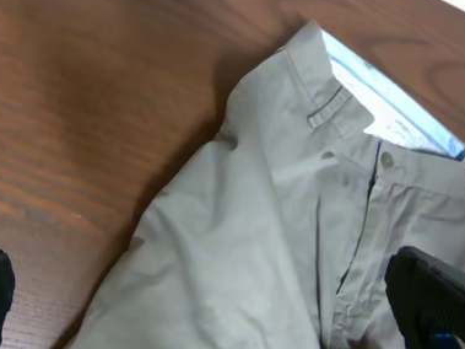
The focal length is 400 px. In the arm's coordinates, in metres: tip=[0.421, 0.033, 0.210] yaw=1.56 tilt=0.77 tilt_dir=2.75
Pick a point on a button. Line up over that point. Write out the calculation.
Button: pixel (388, 162)
Where the gripper would land: (98, 241)
Gap right in the image ~ 0.266 m
Gap up in the image ~ 0.074 m
Image right, in the arm's axes = (cos(yaw), sin(yaw)) = (cos(1.56), sin(1.56)) = (0.011, 1.000)
Image up, in the arm's axes = (-sin(yaw), cos(yaw)) = (-1.000, 0.011)
Move = gap right * image right + gap up * image up = 0.266 * (0.011, 1.000) + 0.074 * (-1.000, 0.011) = (-0.071, 0.267) m
Goal = tip + move = (0.421, 0.033) + (-0.071, 0.267) = (0.350, 0.300) m
Distance to move = sqrt((-0.071)**2 + 0.267**2) = 0.276 m
Already lined up (within 0.02 m)? 0.276 >= 0.02, so no
